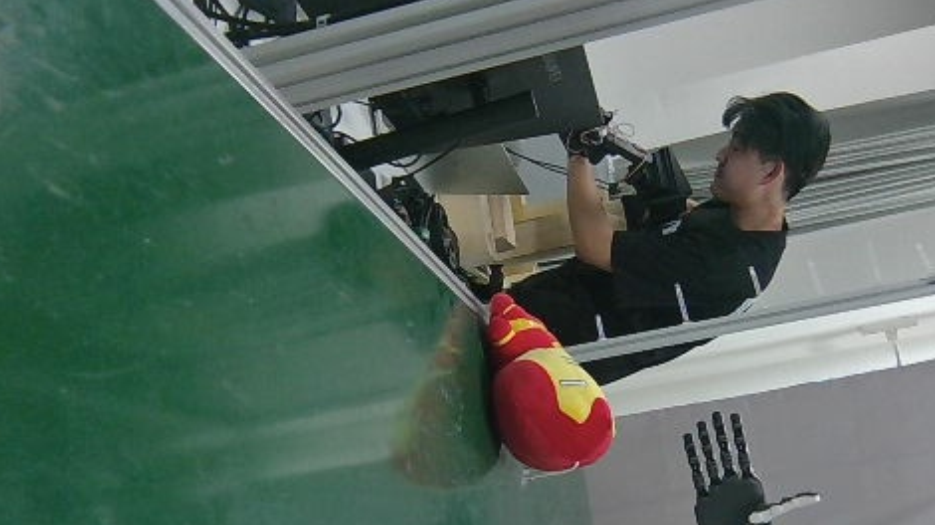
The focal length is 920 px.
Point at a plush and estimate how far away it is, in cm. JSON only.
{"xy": [556, 420], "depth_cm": 90.0}
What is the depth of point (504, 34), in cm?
67.4
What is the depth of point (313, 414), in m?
0.483
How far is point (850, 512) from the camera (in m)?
1.694
